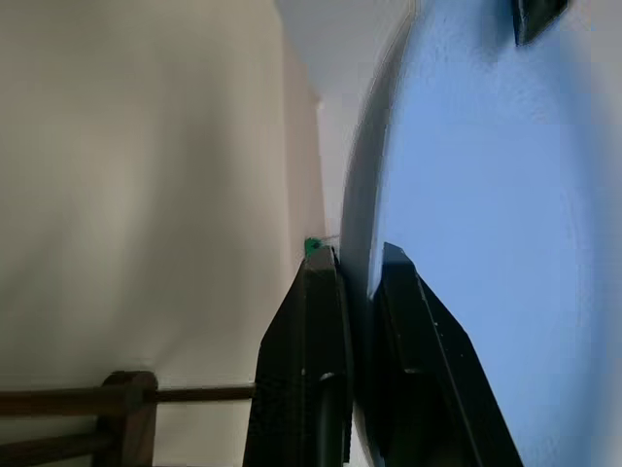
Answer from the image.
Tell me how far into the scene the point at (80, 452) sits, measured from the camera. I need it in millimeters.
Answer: 184 mm.
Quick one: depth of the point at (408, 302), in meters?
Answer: 0.068 m.
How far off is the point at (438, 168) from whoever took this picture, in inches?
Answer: 4.8 in.
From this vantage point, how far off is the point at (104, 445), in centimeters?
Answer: 19.3 cm.
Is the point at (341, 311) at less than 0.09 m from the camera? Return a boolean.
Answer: True
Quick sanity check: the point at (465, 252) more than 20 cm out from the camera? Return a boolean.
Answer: False
